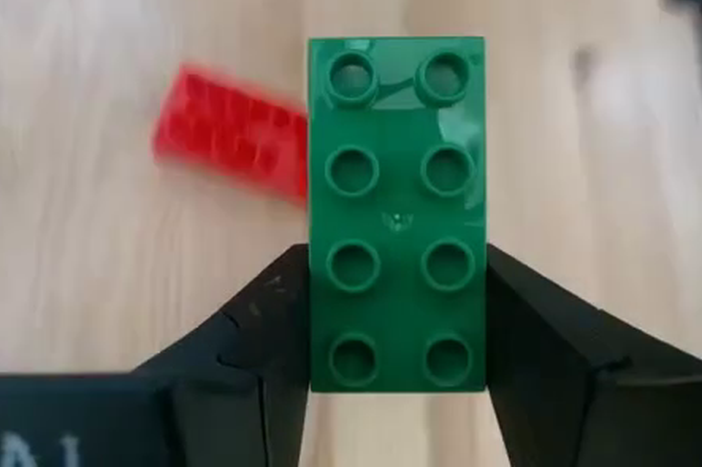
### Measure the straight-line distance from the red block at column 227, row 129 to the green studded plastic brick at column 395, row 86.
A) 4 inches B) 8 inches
A

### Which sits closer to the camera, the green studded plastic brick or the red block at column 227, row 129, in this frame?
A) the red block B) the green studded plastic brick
B

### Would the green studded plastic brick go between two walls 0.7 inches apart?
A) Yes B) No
B

